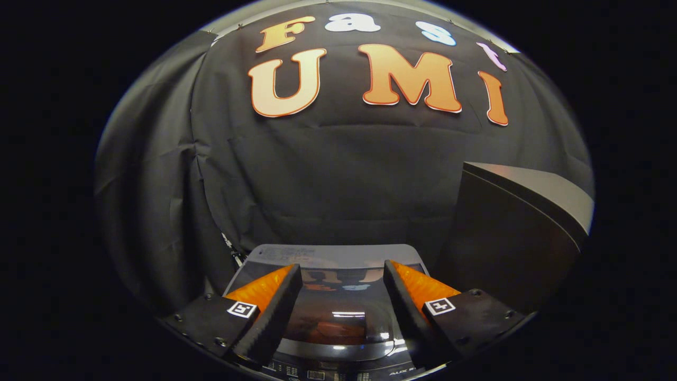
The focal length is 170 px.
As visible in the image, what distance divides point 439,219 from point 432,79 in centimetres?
63.4

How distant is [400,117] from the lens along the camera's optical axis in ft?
1.636

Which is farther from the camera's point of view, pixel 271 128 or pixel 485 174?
pixel 271 128

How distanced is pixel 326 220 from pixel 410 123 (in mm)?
524

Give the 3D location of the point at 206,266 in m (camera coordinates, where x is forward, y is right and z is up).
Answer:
(0.646, -0.742, -0.430)

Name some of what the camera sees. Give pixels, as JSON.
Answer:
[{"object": "washing machine", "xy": [327, 254]}, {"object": "control strip", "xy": [322, 372]}]

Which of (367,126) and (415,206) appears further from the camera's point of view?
(415,206)

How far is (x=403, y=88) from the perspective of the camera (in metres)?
0.451

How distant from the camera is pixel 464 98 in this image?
1.414 feet

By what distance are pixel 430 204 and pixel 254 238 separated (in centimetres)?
84.5

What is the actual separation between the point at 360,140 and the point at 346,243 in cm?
47.7

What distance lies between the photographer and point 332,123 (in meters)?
0.533

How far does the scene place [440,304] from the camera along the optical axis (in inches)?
2.53

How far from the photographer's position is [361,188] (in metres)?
0.615

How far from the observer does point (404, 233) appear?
26.53 inches

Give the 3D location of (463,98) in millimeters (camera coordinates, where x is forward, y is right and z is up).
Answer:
(433, 458, 433)

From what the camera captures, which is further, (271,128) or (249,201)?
(249,201)

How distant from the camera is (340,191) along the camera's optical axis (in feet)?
2.067
